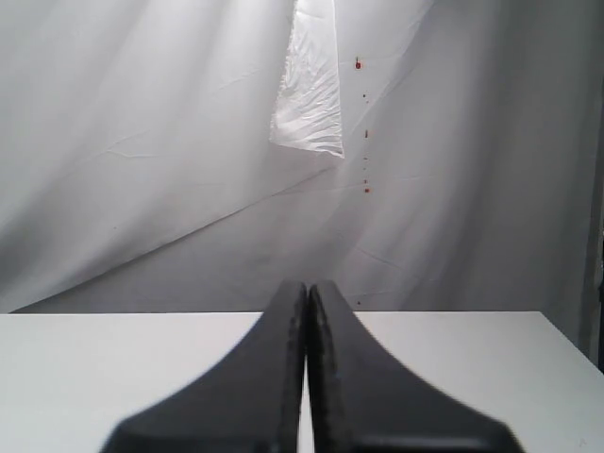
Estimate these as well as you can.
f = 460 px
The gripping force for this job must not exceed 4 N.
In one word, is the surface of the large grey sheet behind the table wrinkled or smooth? Wrinkled
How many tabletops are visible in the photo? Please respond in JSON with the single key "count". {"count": 1}
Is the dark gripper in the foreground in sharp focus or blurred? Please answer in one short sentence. The dark gripper in the foreground is blurred.
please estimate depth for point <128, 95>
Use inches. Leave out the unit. 35.7
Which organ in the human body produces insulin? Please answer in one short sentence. Insulin is produced by the pancreas.
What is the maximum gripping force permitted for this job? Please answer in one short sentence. The maximum permitted gripping force is 4 N.
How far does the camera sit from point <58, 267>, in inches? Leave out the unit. 38.1
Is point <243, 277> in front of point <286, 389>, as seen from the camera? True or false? False.
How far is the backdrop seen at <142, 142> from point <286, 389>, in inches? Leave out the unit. 36.6
